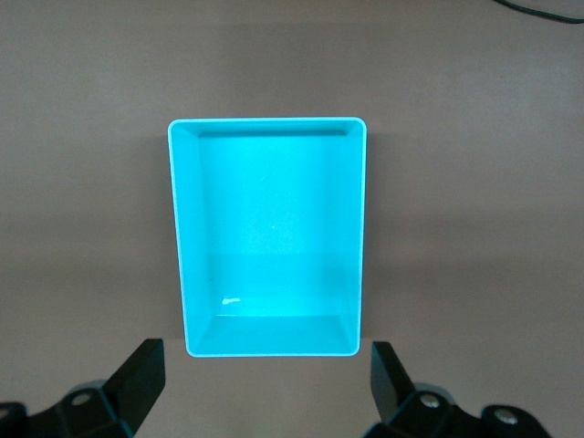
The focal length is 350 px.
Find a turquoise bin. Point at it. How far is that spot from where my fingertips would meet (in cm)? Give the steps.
Where the fingertips would meet: at (271, 349), depth ≈ 16.4 cm
Turquoise bin: at (268, 191), depth ≈ 52.9 cm
Ahead = object depth - fingertip depth = 52.9 - 16.4 = 36.5 cm
Right of the fingertips ≈ -2.7 cm
Down from the fingertips ≈ -10.3 cm
Straight-line distance = √(ahead² + right² + down²) = √(36.5² + (-2.7)² + (-10.3)²) = 38.0 cm
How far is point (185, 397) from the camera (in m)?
0.60
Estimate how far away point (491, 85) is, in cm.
50.1
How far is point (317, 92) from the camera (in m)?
0.50
